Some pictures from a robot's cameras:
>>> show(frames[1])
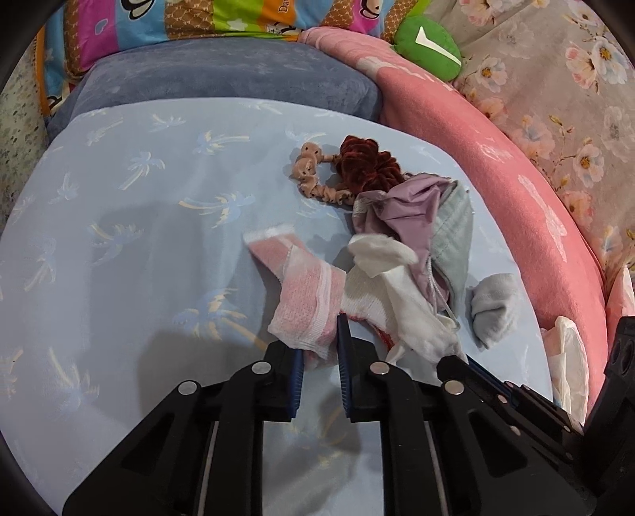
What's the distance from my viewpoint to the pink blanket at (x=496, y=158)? The pink blanket at (x=496, y=158) has a depth from the camera of 38.7 cm.
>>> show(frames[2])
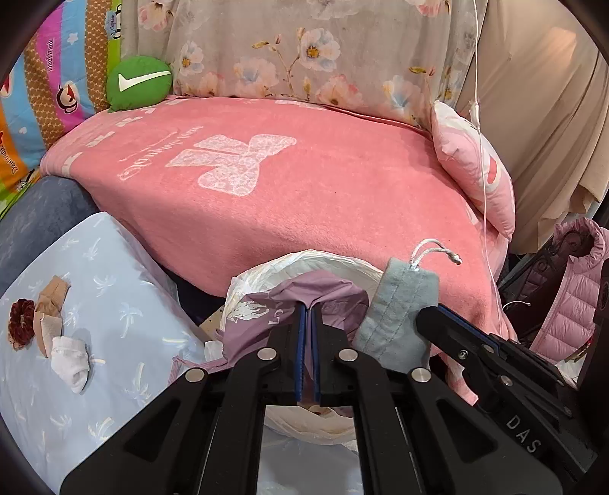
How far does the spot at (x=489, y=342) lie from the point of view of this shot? The range from the camera to the spot at (x=489, y=342) is 9.4 cm.
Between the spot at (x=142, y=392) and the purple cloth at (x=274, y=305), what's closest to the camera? Of the two, the spot at (x=142, y=392) and the purple cloth at (x=274, y=305), the one nearest the camera is the purple cloth at (x=274, y=305).
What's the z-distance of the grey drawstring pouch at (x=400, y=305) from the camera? Along the camera's viewing axis, the grey drawstring pouch at (x=400, y=305) is 12.9 cm out.
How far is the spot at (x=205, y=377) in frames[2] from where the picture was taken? The camera sees the spot at (x=205, y=377) in frames[2] at a depth of 6.4 cm.
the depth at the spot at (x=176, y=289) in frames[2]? The spot at (x=176, y=289) in frames[2] lies at roughly 49.6 cm from the camera.
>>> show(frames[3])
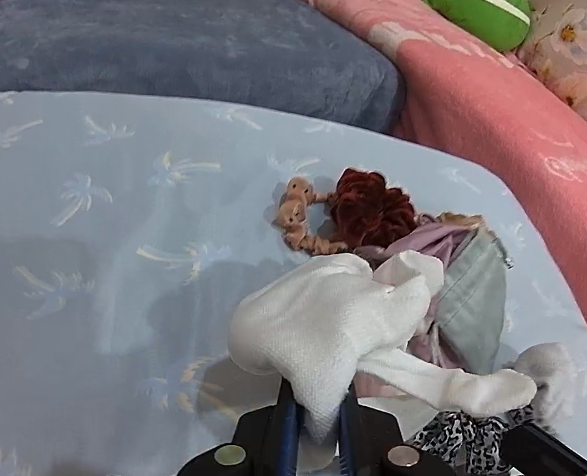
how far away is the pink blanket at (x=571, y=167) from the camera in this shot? From the lens, the pink blanket at (x=571, y=167) is about 49.7 cm away.
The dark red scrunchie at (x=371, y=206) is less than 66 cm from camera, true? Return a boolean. true
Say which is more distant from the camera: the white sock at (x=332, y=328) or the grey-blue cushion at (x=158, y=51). Ranking the white sock at (x=332, y=328) and the grey-blue cushion at (x=158, y=51) by depth, the farther comes out as the grey-blue cushion.
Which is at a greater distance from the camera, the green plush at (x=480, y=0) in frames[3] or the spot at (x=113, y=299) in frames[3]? Out of the green plush at (x=480, y=0) in frames[3] and the spot at (x=113, y=299) in frames[3], the one further from the camera is the green plush at (x=480, y=0) in frames[3].
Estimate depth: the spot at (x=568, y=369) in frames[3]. Measured from the camera, the spot at (x=568, y=369) in frames[3] is 20.8 cm away.
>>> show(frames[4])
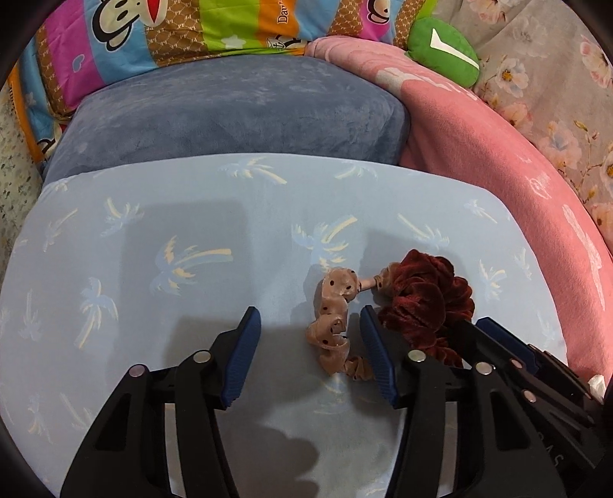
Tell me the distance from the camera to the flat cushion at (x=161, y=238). From where the picture was taken, the flat cushion at (x=161, y=238) is about 13.9 cm away.
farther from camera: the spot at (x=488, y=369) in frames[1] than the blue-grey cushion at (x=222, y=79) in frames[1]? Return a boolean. false
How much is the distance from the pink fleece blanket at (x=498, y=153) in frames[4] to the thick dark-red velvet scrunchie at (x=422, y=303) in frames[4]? From the pink fleece blanket at (x=498, y=153) in frames[4] to the thick dark-red velvet scrunchie at (x=422, y=303) in frames[4] it is 38.8 cm.
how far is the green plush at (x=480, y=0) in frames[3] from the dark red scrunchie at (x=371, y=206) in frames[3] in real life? Taking depth into account, the dark red scrunchie at (x=371, y=206) in frames[3] and the green plush at (x=480, y=0) in frames[3] are 106.1 cm apart.
